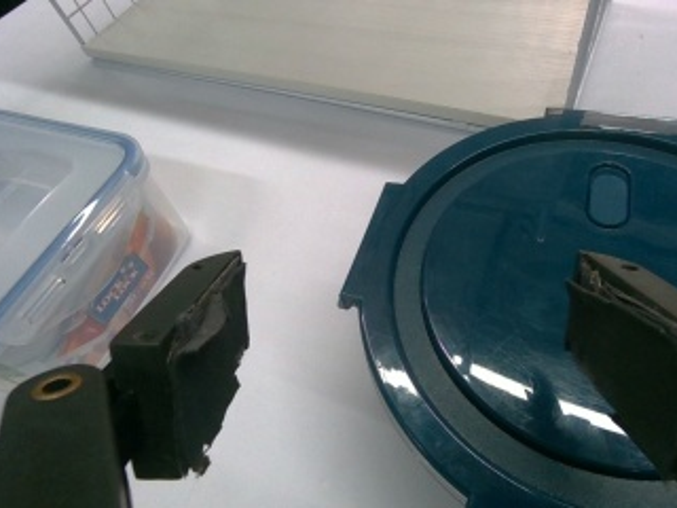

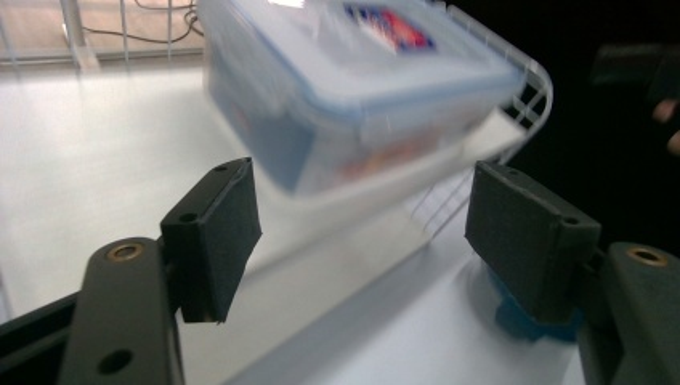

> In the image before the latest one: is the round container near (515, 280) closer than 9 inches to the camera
Yes.
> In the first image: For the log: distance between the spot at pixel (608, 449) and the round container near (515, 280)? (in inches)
2.1 inches.
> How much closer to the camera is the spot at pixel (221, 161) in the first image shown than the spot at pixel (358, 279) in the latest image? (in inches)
3.5 inches.
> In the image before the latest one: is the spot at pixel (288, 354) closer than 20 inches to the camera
Yes.
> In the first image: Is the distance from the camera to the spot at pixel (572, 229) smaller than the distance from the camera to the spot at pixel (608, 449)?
No.
